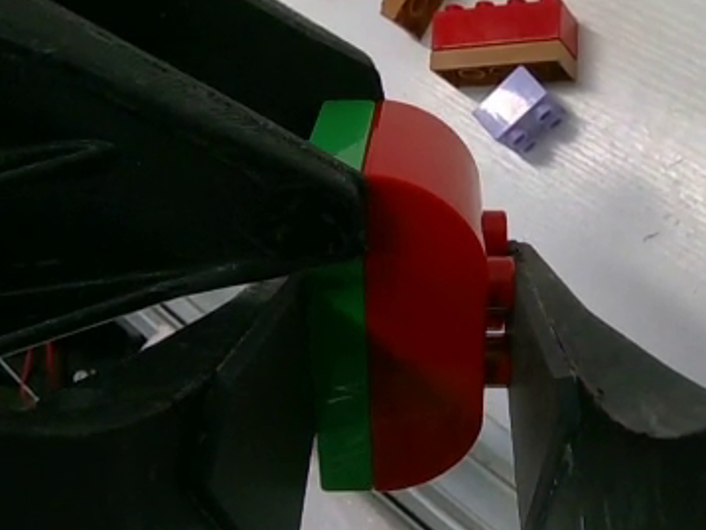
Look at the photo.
How wide does the rounded red lego at (434, 286) measure in cm? Roughly is fine. Format: JSON
=> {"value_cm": 2}
Tell me how far into the scene the rounded red lego at (434, 286) sits, measured from the camera. Answer in cm. Roughly is fine. Format: JSON
=> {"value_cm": 12}
How much length does the rounded red lego at (434, 286) have in cm? Roughly is fine. Format: JSON
=> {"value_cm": 6}
